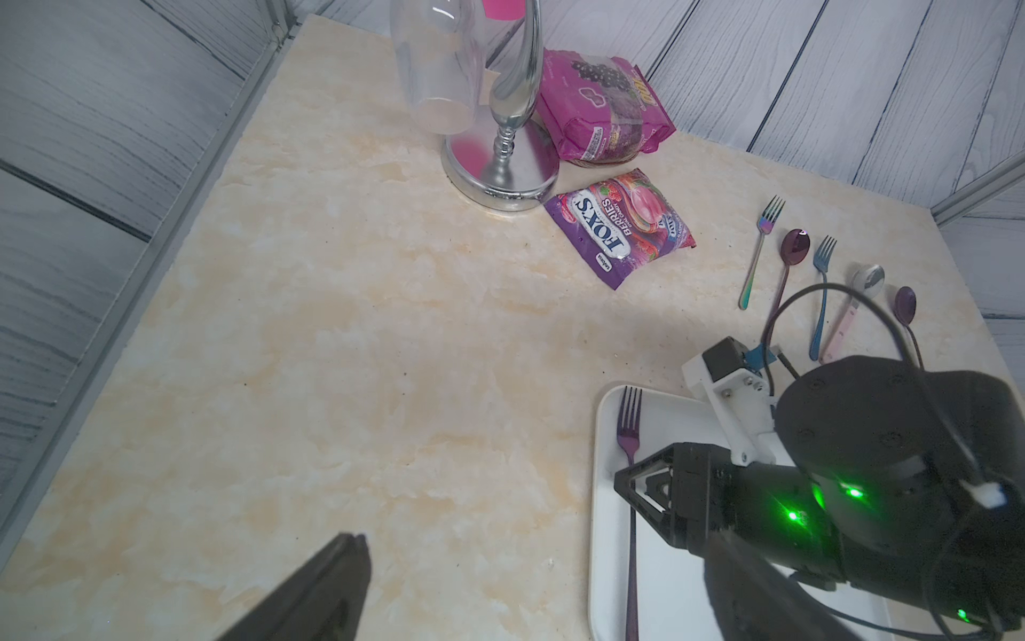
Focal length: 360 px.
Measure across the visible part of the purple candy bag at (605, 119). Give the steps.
Real span: about 14.1 cm
Edges: (600, 164), (613, 57)
Apparent span = sqrt((613 - 600)^2 + (164 - 57)^2) = 108 px
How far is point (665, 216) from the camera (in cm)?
42.7
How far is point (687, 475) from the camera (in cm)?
22.9
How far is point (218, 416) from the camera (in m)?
0.274
